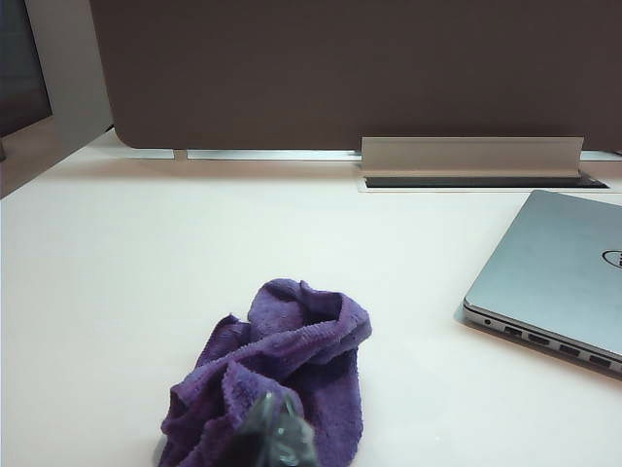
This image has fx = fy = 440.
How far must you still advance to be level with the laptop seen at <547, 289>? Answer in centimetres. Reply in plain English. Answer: In the pointing direction, the distance still to close between the jaws and the laptop seen at <547, 289> is 26.4 centimetres.
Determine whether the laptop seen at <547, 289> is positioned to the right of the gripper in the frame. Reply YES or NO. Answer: YES
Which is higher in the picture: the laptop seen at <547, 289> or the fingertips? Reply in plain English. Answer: In the picture, the laptop seen at <547, 289> appears higher than the fingertips.
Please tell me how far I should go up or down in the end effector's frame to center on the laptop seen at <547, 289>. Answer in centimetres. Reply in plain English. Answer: The TCP, moving up or down in the tool frame to center on the laptop seen at <547, 289>, needs to go 15.8 centimetres down.
